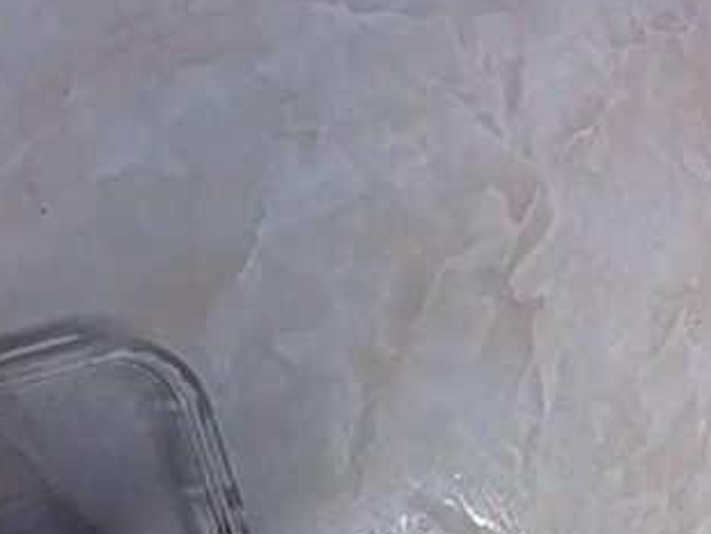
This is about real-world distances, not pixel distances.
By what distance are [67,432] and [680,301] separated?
15.0cm

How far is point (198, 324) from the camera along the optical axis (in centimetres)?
13.5

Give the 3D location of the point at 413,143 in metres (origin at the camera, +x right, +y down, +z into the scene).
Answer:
(0.012, -0.025, 0.165)

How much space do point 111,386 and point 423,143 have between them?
0.264 feet

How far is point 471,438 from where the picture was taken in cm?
15.7

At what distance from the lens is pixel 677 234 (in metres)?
0.202

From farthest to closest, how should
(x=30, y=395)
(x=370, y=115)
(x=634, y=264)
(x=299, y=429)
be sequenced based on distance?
1. (x=634, y=264)
2. (x=370, y=115)
3. (x=299, y=429)
4. (x=30, y=395)

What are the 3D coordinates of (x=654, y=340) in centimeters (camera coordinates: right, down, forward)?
(7.3, 1.8, 18.9)

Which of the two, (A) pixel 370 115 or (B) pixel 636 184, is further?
(B) pixel 636 184

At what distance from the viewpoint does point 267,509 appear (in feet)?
0.440

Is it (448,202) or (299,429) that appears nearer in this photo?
(299,429)

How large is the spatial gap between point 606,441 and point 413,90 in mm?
89

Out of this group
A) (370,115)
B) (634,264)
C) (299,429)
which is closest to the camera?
(299,429)

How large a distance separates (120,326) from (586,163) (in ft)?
0.384

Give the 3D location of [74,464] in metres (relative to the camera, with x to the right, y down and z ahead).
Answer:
(-0.044, 0.031, 0.120)

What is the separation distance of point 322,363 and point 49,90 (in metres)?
0.068

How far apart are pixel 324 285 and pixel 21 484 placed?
0.064 meters

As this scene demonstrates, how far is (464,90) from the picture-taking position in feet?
0.575

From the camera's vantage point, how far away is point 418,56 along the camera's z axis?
0.560 ft

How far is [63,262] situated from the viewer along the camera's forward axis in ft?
0.413

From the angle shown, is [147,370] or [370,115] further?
[370,115]

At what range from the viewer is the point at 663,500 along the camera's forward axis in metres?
0.180

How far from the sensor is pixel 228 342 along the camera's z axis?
0.137m
